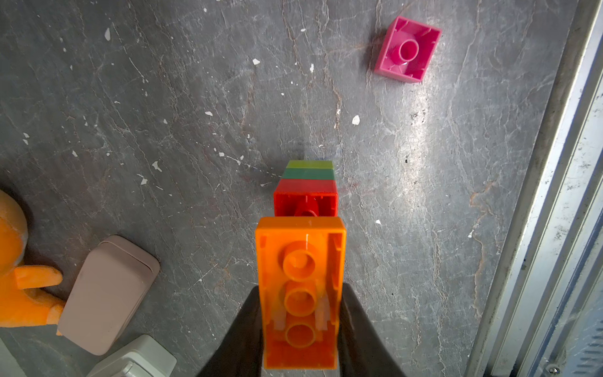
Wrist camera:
closest between the spot at 366,21 and the spot at 331,193	spot at 331,193
distance camera to the spot at 386,293 (cm)	23.9
viewer distance to the spot at 531,19 (cm)	15.1
farther object (the spot at 528,329 | the spot at 318,51)	spot at 528,329
lens-to-spot at 299,100 distance (cm)	18.2
direct distance the spot at 366,21–the spot at 386,293 (cm)	25.0
